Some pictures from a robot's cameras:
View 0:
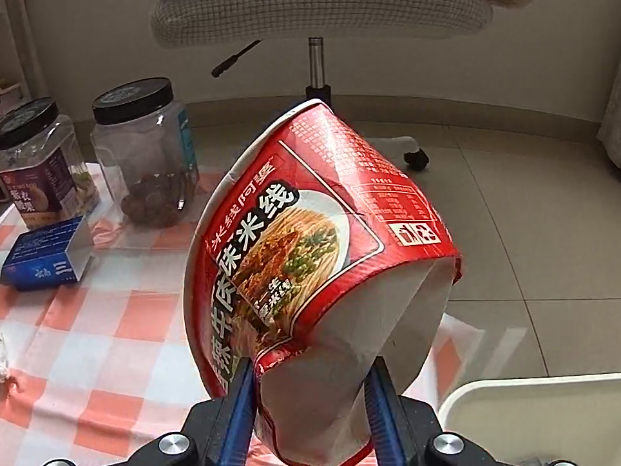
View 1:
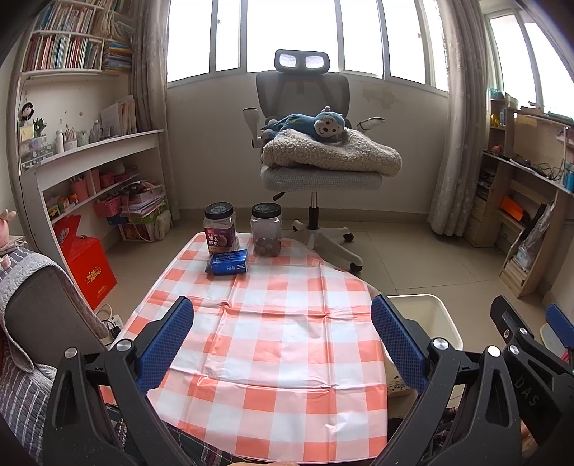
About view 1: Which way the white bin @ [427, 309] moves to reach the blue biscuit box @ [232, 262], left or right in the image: left.
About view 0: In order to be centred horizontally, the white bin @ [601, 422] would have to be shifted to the left.
